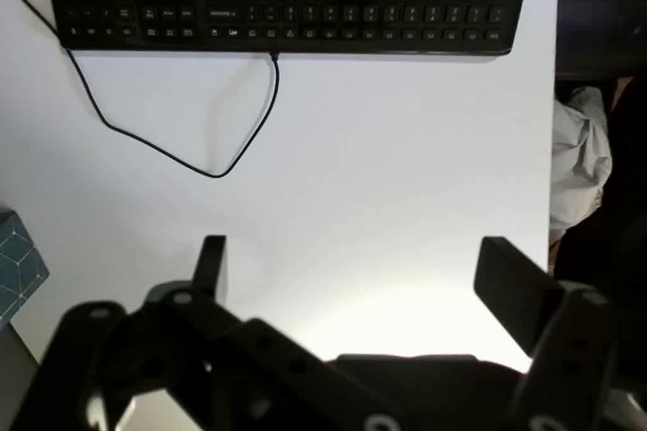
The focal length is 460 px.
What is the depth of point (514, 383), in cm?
8.8
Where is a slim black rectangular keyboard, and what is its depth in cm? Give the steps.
Position in the image: (284, 13)
Edge pixels: (55, 14), (518, 14)
Span in the image = 518 − 55 = 463 px
Actual span ≈ 44.8 cm
Distance = focal length × actual span ÷ span in the image = 460 × 44.8 ÷ 463 = 44.5 cm
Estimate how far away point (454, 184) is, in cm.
53.7
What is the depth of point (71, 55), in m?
0.513
